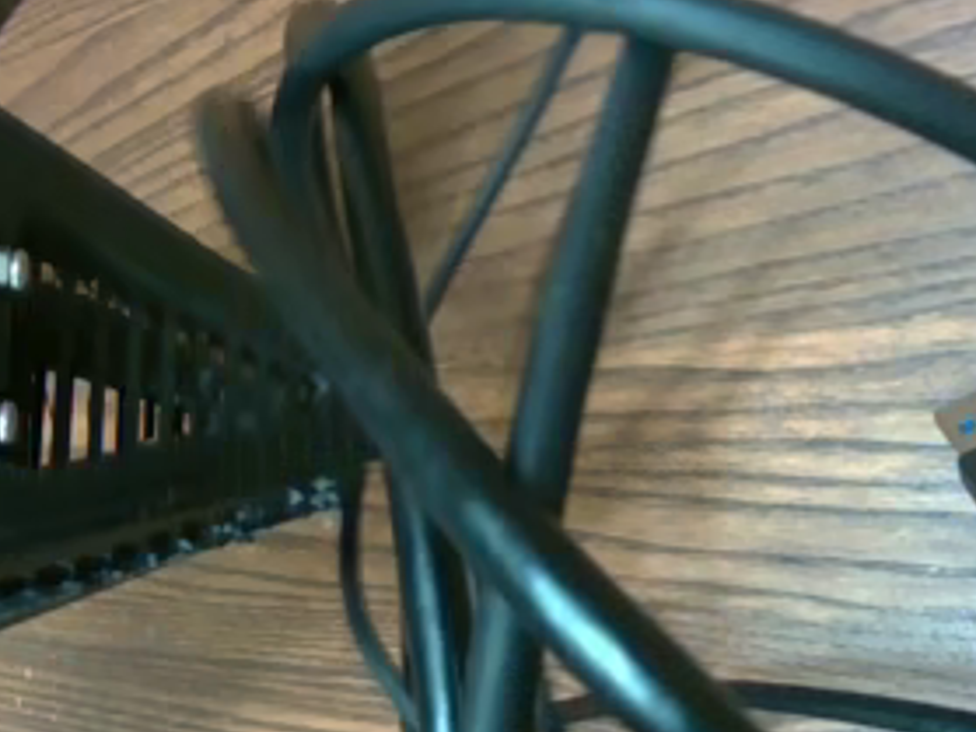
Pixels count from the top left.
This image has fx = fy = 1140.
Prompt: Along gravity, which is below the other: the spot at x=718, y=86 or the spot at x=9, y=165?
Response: The spot at x=718, y=86

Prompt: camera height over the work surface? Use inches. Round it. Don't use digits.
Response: Eight inches

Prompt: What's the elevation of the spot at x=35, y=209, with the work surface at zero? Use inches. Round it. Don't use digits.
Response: Five inches

